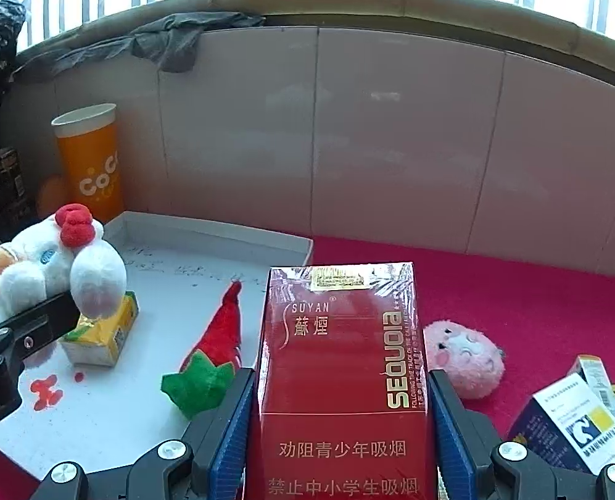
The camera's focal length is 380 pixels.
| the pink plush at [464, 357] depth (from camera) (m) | 0.247 |
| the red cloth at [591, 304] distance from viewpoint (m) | 0.352 |
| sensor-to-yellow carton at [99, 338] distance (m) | 0.271 |
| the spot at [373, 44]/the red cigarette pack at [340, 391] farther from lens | spot at [373, 44] |
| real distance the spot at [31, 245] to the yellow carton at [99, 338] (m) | 0.146 |
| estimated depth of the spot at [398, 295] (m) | 0.119 |
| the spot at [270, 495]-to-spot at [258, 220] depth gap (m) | 0.401 |
